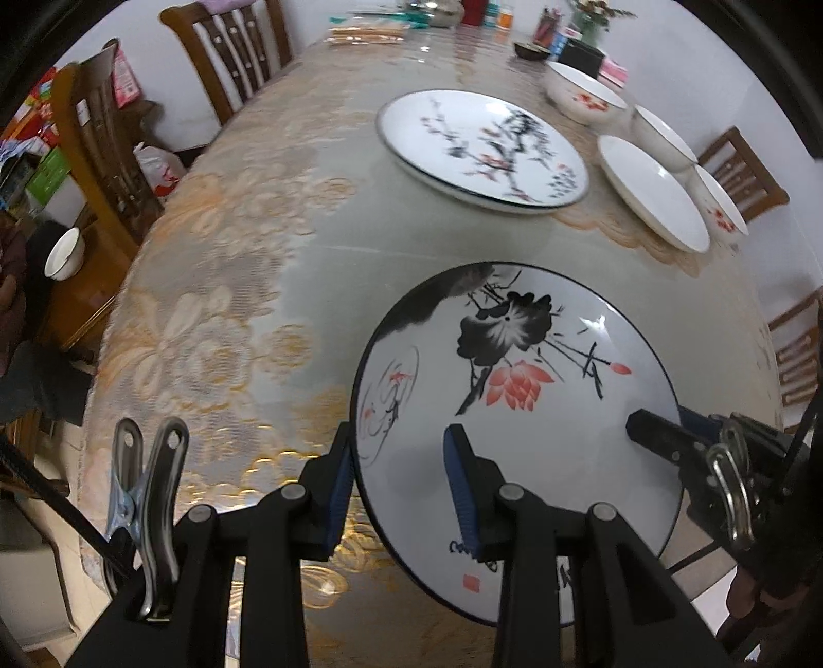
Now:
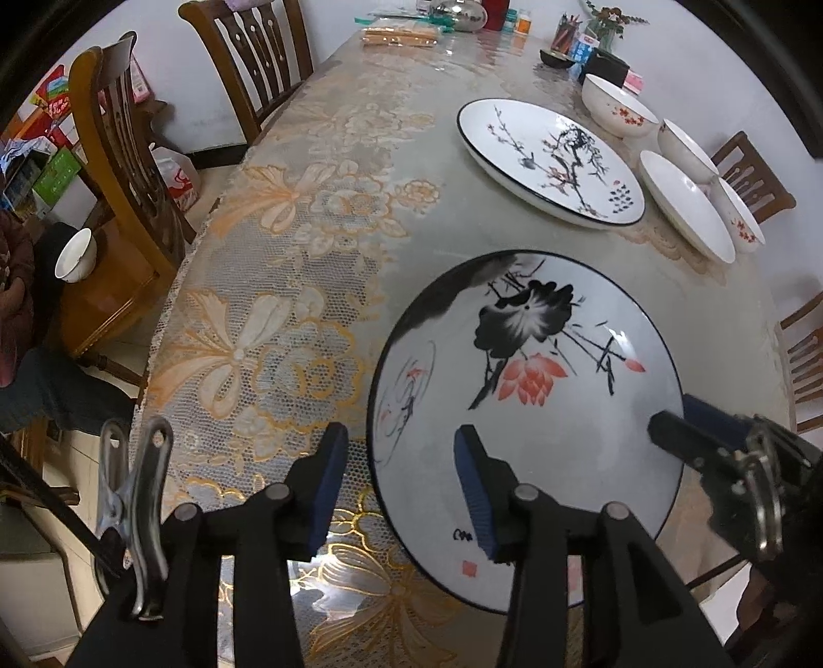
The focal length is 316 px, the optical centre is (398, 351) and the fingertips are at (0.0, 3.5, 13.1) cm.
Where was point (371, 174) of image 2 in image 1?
[295, 176]
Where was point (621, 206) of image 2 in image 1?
[561, 191]
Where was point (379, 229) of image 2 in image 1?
[288, 229]
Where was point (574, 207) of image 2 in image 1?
[498, 194]
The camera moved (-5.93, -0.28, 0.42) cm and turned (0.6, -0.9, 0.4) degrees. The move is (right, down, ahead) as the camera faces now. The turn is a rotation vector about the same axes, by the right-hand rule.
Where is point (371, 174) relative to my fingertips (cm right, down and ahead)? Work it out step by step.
In image 1: (295, 176)
Lens distortion: too large to triangulate
Estimated depth ≈ 21.0 cm
Right of the camera ≈ -2.0 cm
Down from the camera ≈ -13.3 cm
Offset = (right, down, depth) − fingertips = (-2.0, -13.3, 21.0) − (0.0, 3.5, 13.1) = (-2.0, -16.8, 7.9) cm
Would closing now pinch that exact spot? no
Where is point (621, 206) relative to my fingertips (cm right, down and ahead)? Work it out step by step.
In image 1: (561, 191)
Lens distortion: too large to triangulate
Estimated depth ≈ 20.4 cm
Right of the camera ≈ 19.5 cm
Down from the camera ≈ -12.7 cm
Offset = (right, down, depth) − fingertips = (19.5, -12.7, 20.4) − (0.0, 3.5, 13.1) = (19.5, -16.2, 7.3) cm
Would closing now pinch that exact spot? no
